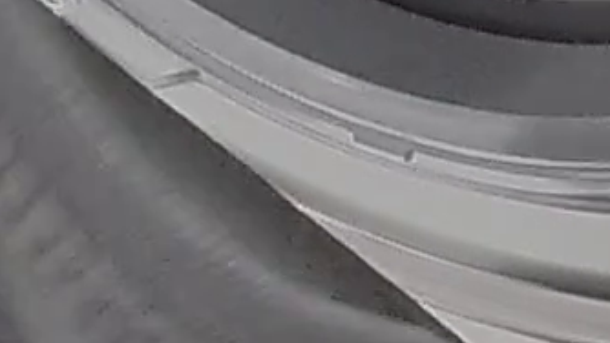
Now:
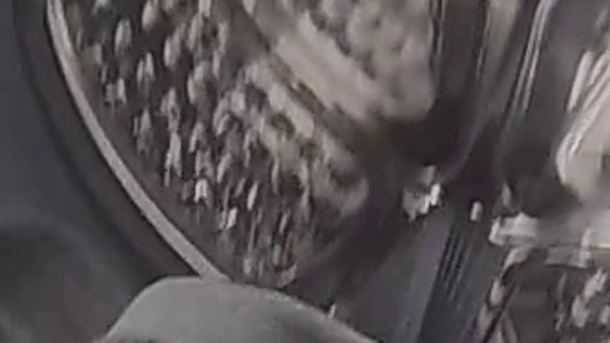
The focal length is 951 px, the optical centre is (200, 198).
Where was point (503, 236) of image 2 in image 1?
out of view
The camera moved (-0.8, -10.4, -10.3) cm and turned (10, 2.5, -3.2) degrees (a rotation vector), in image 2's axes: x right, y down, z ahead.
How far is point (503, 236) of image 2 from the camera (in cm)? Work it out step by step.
In image 1: out of view, so can't triangulate
Depth by eye ≈ 58.7 cm
